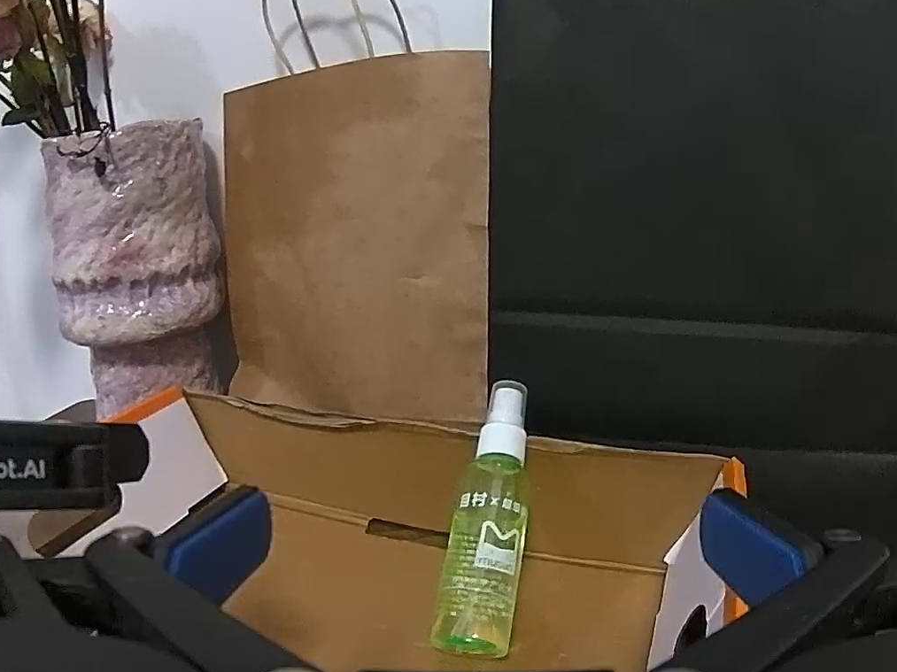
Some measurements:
the green bottle seen at (474, 595) span across = 3 cm
camera-to-green bottle seen at (474, 595) distance = 25 cm
